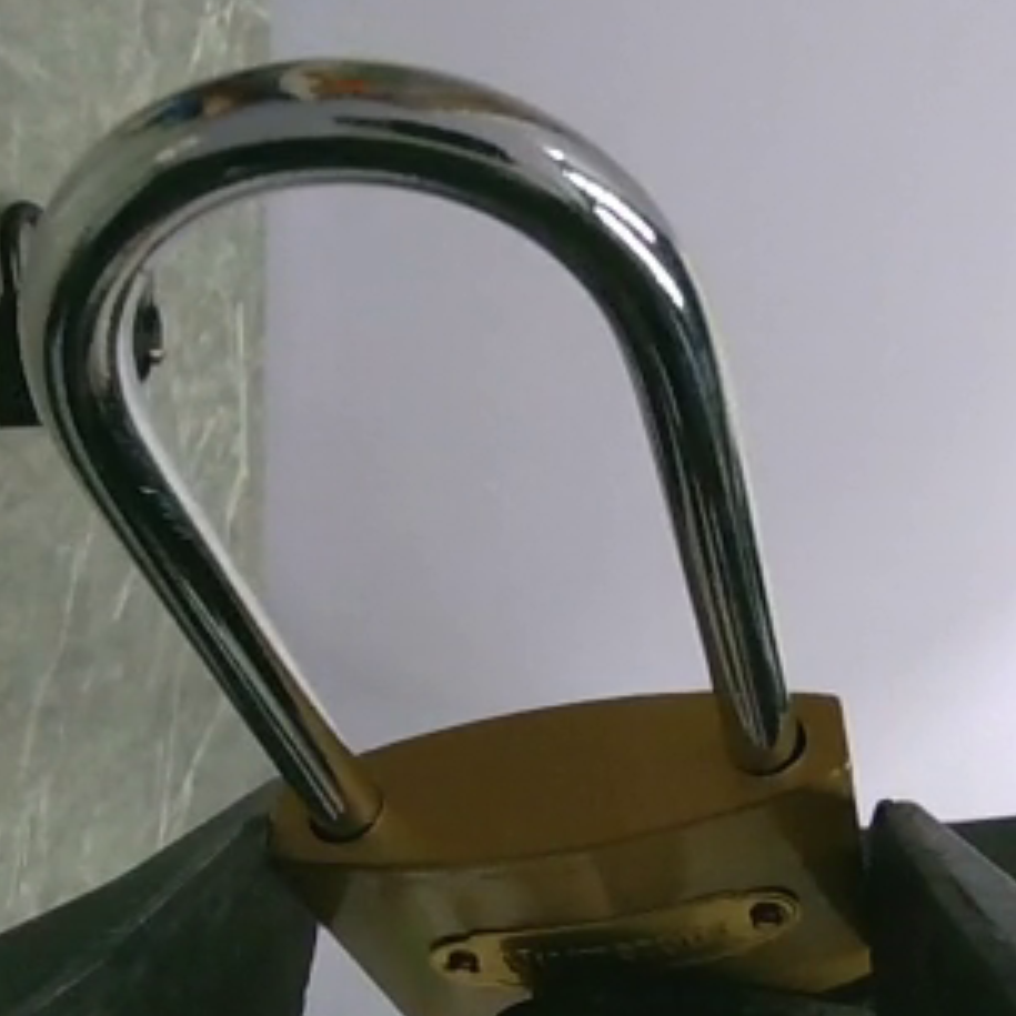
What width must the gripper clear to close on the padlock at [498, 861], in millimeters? It's about 47mm across.
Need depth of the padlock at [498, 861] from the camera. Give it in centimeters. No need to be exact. It's roughly 12cm from the lens.
